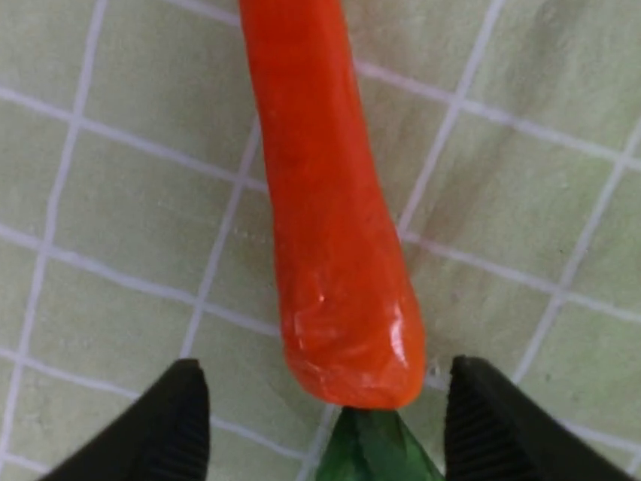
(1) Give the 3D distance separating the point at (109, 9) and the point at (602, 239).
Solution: ~14.6 centimeters
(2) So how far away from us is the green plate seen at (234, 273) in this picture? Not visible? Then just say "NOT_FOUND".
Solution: NOT_FOUND
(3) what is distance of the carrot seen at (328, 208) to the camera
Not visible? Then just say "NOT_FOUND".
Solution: ~15.9 centimeters
